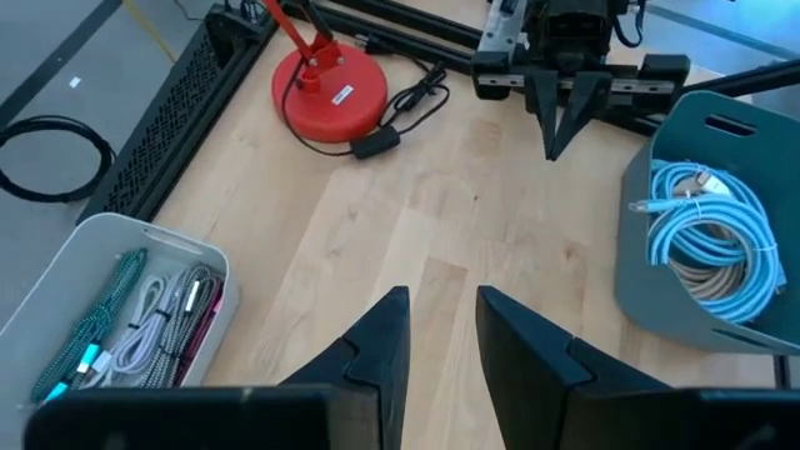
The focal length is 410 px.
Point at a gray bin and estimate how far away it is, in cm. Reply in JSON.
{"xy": [720, 133], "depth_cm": 49.4}
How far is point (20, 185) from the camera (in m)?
1.368
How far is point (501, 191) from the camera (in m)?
0.514
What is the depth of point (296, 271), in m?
0.440
